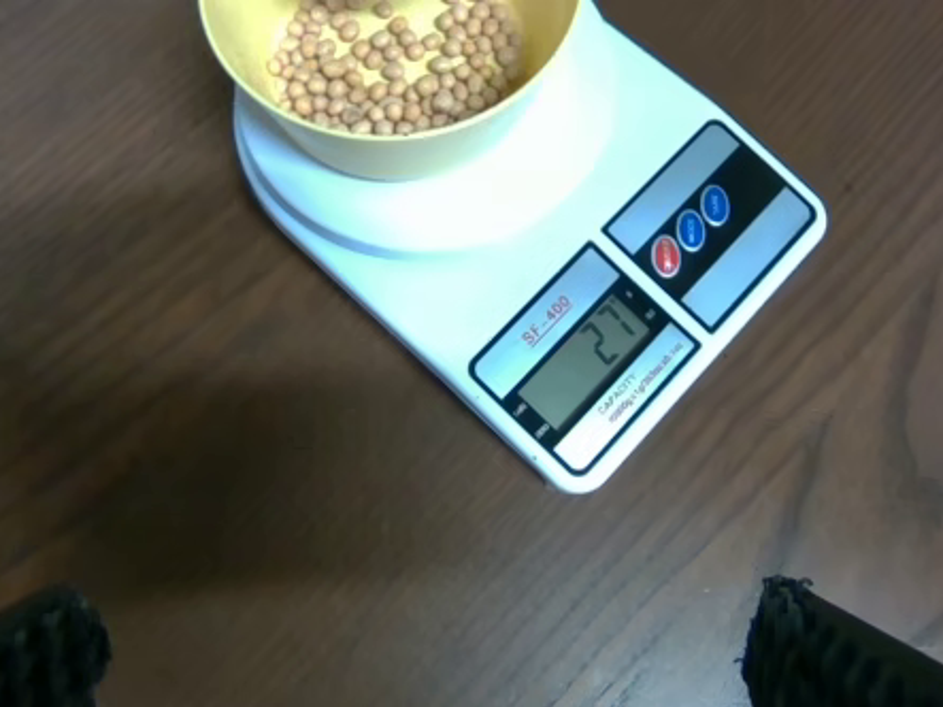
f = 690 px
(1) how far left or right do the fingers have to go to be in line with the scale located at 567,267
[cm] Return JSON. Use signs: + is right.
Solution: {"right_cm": 5.0}
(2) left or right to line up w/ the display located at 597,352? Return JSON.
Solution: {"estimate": "right"}
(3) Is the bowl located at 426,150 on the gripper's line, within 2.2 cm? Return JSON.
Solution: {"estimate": false}
